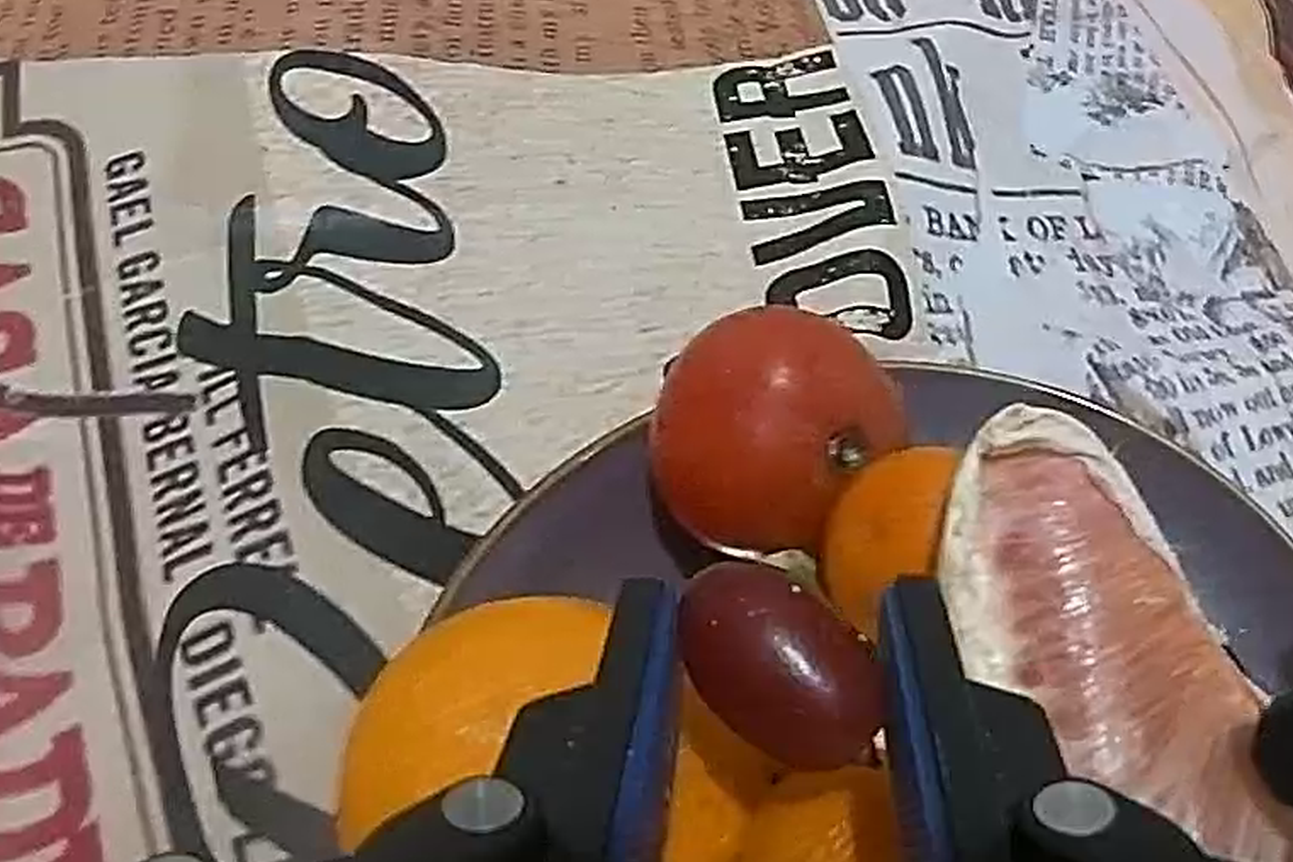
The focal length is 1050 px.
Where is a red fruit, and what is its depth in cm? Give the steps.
Pixel: (773, 402)
Edge pixels: (684, 526), (845, 331)
Apparent size = sqrt((845 - 684)^2 + (526 - 331)^2) = 253 px
True size ≈ 4.6 cm
Distance = focal length * true size / apparent size = 1050 * 4.6 / 253 = 19.1 cm
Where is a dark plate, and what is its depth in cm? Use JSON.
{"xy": [585, 524], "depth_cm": 19.7}
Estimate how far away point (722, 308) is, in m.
0.269
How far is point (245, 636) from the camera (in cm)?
18.3
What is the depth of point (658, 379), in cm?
25.4
